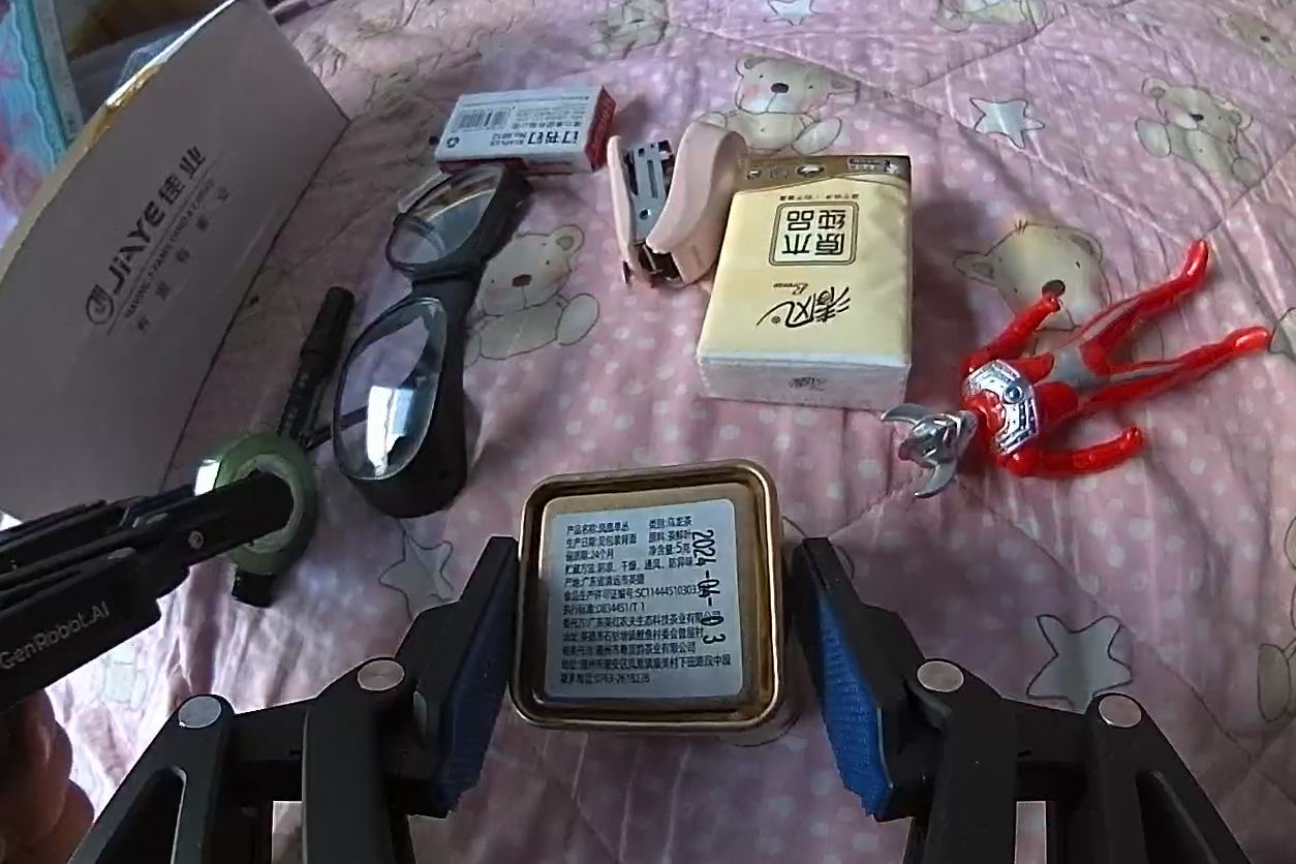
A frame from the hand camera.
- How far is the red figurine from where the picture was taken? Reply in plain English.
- Relative to the camera, the red figurine sits at a depth of 13.1cm.
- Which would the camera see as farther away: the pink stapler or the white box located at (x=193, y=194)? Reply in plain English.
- Of the pink stapler and the white box located at (x=193, y=194), the one sitting further away is the white box.
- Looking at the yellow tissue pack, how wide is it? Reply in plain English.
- The yellow tissue pack is roughly 5.2cm across.
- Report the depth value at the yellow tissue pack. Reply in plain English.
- The distance from the camera to the yellow tissue pack is 15.2cm.
